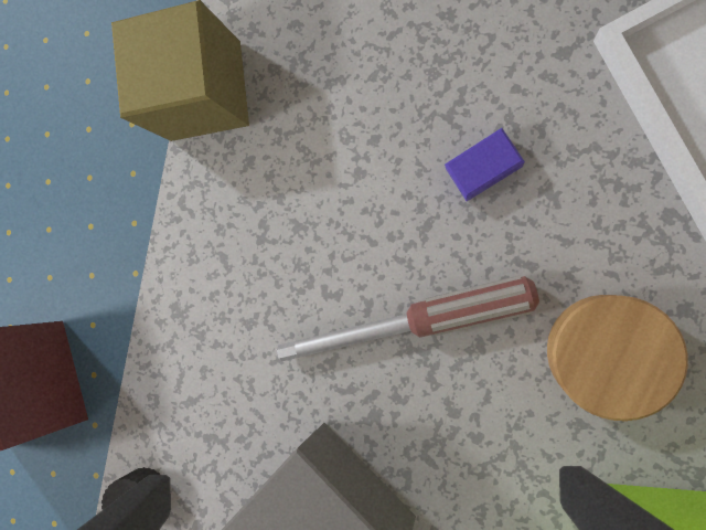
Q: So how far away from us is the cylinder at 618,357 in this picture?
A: Roughly 21.8 cm.
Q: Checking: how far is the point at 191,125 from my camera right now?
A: Roughly 26.6 cm.
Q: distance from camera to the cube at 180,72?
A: Roughly 23.8 cm.
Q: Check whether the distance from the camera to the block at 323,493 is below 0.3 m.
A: Yes.
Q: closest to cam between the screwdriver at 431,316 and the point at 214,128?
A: The screwdriver at 431,316.
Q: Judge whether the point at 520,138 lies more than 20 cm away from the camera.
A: Yes.
